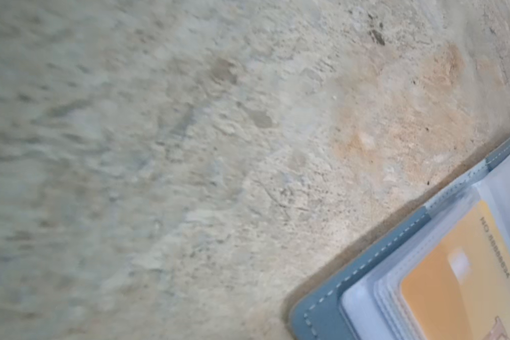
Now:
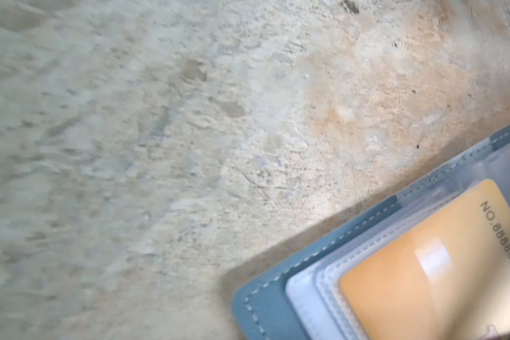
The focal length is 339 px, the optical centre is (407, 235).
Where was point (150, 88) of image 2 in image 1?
[175, 81]
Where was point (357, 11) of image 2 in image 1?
[383, 43]
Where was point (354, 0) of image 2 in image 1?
[381, 32]
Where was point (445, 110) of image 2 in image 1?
[452, 151]
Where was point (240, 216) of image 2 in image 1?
[259, 235]
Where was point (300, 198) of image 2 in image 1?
[320, 222]
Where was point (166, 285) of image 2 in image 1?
[173, 307]
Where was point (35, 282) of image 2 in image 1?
[10, 293]
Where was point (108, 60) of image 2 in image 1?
[131, 42]
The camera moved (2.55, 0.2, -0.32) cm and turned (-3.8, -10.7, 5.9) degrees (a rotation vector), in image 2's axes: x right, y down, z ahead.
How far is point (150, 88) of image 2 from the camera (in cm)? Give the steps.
Match in image 1: (175, 81)
Lens distortion: small, but non-square pixels can throw off triangulation
Depth ≈ 9.0 cm
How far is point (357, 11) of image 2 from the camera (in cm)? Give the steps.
Match in image 1: (383, 43)
Lens distortion: small, but non-square pixels can throw off triangulation
Depth ≈ 12.6 cm
